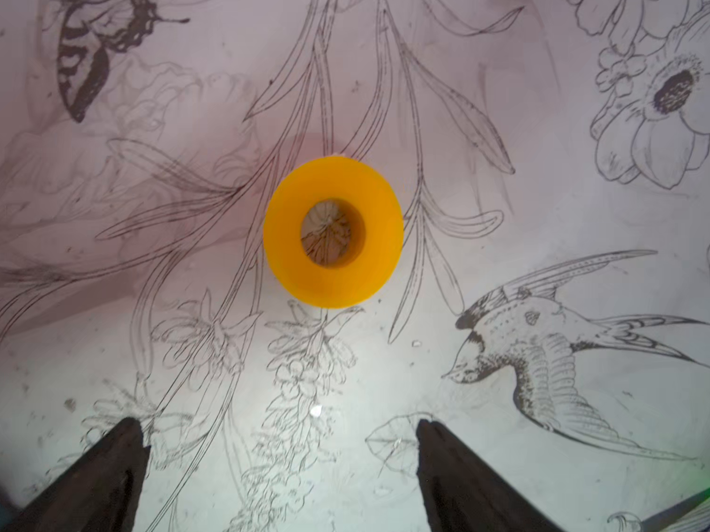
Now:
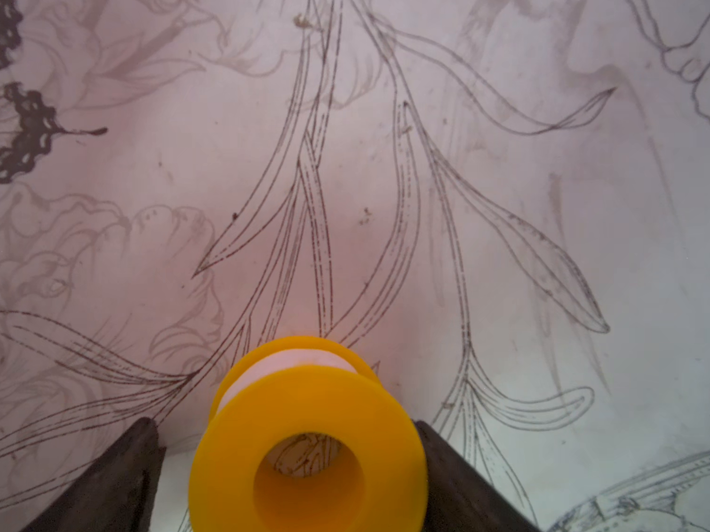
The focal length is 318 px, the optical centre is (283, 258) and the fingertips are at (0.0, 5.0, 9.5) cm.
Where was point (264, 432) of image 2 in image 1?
[306, 199]
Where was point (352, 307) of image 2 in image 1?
[345, 148]
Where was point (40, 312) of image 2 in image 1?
[143, 141]
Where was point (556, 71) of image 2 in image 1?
out of view
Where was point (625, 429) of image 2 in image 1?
[524, 241]
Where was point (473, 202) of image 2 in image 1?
[427, 80]
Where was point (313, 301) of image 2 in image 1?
[320, 142]
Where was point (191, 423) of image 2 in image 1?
[239, 220]
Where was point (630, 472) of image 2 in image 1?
[526, 270]
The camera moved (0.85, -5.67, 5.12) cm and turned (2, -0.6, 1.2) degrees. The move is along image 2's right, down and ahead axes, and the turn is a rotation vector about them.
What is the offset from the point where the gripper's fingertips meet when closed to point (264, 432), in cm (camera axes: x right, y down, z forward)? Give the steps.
Match in image 1: (306, 199)
Lens distortion: small
Corrected for the turn = (306, 199) rotated by (-2, 0.6, -1.2) degrees = (308, 210)
Disparity in y = 210 - 432 = -222 px
Pixels from centre = 210 - 258 = -48 px
Depth = (focal length × move down - pixels from centre × move ahead) / disparity = (318 × (-5.67) - (-48) × 5.12) / (-222) = (-1803.06 - (-245.76)) / (-222) = -1557.3 / (-222) = 7.0 cm
Right of the camera ≈ -0.4 cm
Down from the camera ≈ 3.6 cm
From the fingertips = (right, down, depth) - fingertips = (-0.4, 3.6, 7.0) - (0.0, 5.0, 9.5) = (-0.4, -1.4, -2.5) cm
Between the fingers? no
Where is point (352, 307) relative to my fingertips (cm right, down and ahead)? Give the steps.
Match in image 1: (345, 148)
Lens distortion: small, but non-square pixels can throw off triangulation
Depth ≈ 9.6 cm
Right of the camera = (x - centre x) × depth / focal length = (352 - 283) × 9.6 / 318 = 2.1 cm
Down from the camera = (y - centre y) × depth / focal length = (307 - 258) × 9.6 / 318 = 1.5 cm
From the fingertips = (right, down, depth) - fingertips = (2.1, 1.5, 9.6) - (0.0, 5.0, 9.5) = (2.1, -3.5, 0.1) cm
Between the fingers? no
